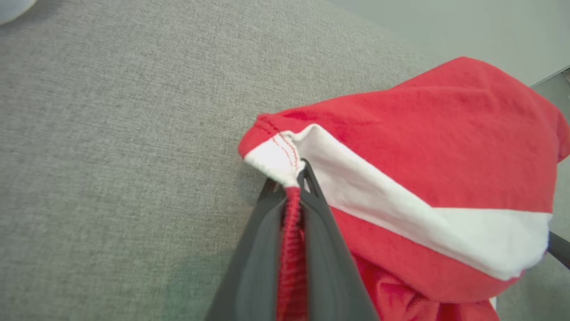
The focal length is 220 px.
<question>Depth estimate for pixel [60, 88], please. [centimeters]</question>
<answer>About 11cm</answer>
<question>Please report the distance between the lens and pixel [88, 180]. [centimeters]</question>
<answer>About 10cm</answer>
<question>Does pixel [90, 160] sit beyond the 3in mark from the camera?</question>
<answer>Yep</answer>
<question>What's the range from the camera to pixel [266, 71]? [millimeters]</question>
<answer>About 159mm</answer>
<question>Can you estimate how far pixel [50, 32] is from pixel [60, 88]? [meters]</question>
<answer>About 0.04m</answer>
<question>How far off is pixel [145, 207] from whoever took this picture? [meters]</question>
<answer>About 0.10m</answer>
